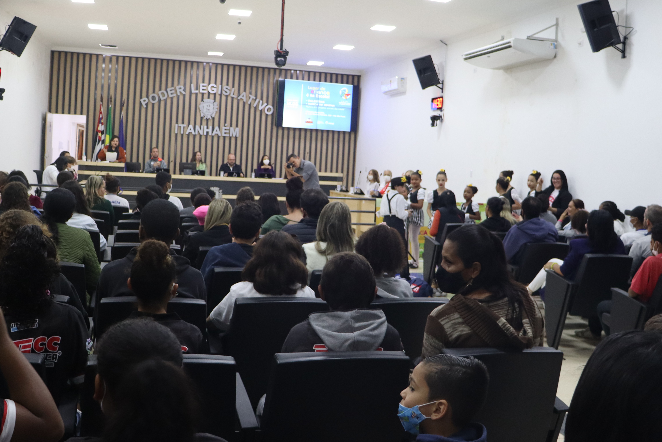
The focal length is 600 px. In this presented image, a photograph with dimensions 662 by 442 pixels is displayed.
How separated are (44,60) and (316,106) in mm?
6088

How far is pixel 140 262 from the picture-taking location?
211 cm

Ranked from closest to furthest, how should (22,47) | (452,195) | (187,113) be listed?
(452,195), (22,47), (187,113)

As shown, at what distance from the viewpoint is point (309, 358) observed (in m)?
1.80

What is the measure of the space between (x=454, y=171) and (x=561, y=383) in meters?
6.98

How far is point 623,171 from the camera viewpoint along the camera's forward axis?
685 centimetres

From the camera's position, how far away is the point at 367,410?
190cm

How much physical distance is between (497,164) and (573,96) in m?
1.85

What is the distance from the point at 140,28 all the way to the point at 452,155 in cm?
607

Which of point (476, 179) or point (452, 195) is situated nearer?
point (452, 195)

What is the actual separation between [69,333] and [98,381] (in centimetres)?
74

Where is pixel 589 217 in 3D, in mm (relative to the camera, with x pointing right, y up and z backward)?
(1994, 32, -4646)

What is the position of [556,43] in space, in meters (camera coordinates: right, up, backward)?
(3.03, 2.39, -8.00)

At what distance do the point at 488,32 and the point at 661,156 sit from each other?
412 cm

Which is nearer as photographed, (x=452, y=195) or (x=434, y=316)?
(x=434, y=316)

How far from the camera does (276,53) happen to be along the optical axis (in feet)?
24.1

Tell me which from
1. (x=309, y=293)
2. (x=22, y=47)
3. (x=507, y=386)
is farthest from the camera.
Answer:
(x=22, y=47)

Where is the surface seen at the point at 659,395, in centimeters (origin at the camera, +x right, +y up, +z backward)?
(43, -23, -80)

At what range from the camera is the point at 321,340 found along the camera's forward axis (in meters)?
2.08

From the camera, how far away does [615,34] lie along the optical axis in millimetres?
6785

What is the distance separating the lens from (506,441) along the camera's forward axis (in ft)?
6.91

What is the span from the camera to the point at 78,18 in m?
9.97

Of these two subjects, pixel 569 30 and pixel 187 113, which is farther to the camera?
pixel 187 113
